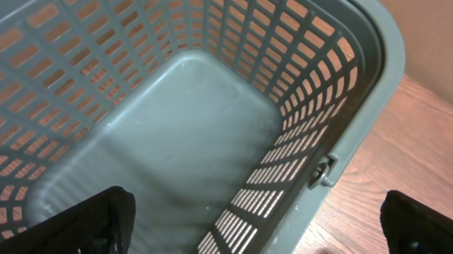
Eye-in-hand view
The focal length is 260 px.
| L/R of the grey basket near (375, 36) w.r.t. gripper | right |
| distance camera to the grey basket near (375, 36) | 21.9 centimeters |
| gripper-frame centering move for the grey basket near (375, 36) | 10.2 centimeters right and 3.1 centimeters up |
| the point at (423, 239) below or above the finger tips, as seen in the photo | below |
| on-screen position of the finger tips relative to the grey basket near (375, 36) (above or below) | below |
